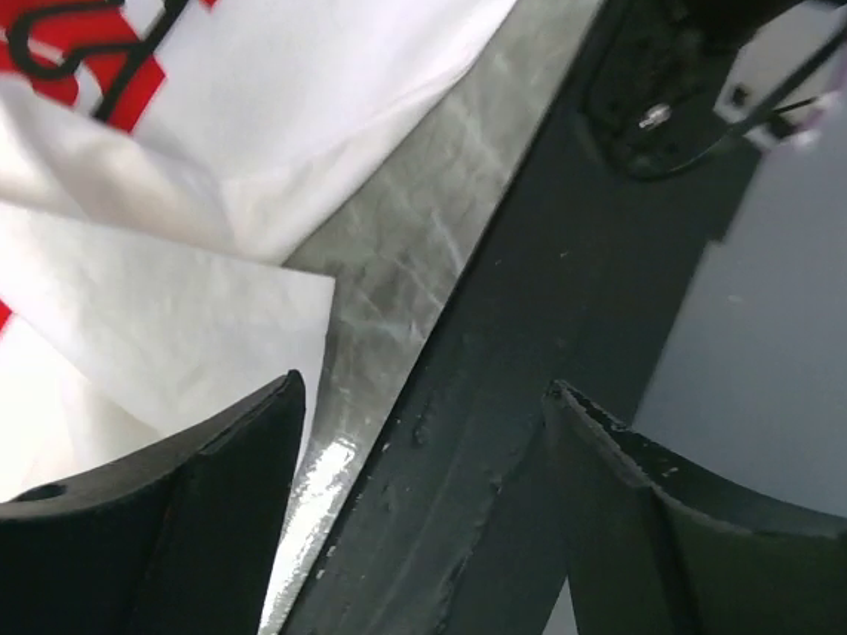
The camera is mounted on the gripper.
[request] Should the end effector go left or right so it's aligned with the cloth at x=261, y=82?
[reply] left
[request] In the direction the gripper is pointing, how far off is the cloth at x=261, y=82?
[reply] 6.4 inches
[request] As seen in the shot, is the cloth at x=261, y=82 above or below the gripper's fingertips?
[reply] above
